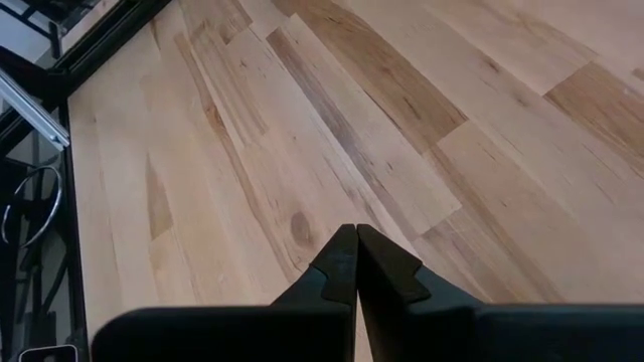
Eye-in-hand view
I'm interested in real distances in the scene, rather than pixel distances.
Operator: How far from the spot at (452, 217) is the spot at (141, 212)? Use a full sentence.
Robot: In the real scene, the spot at (141, 212) and the spot at (452, 217) are separated by 31.5 centimetres, point to point.
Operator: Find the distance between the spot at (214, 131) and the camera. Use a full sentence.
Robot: From the viewpoint of this photo, the spot at (214, 131) is 34.7 centimetres away.
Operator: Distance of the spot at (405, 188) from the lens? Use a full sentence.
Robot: From the lens, the spot at (405, 188) is about 24.0 centimetres away.
